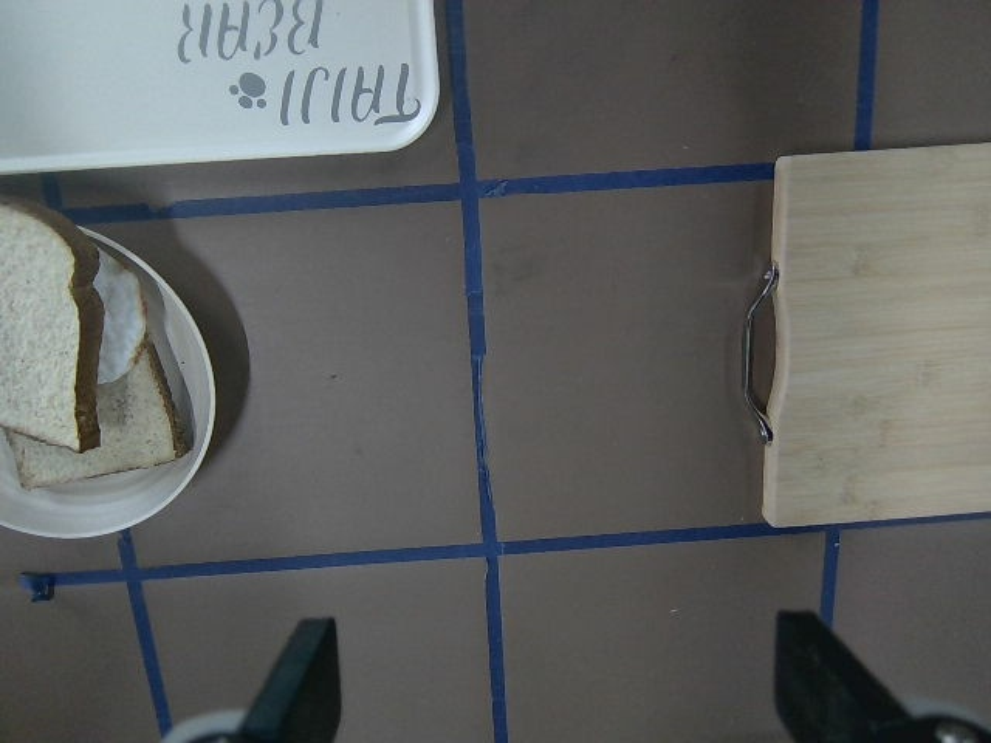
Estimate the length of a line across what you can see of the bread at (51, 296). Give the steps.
True size: about 13.2 cm
Edges: (51, 212), (51, 443)
Apparent size = 443 - 212 = 231 px
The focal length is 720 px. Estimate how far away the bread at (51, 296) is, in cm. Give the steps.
Depth = focal length * true size / apparent size = 720 * 13.2 / 231 = 41.1 cm
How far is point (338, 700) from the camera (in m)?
0.148
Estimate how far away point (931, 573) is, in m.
0.508
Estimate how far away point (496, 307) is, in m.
0.448
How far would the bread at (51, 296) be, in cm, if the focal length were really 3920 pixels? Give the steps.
Depth = focal length * true size / apparent size = 3920 * 13.2 / 231 = 224.0 cm
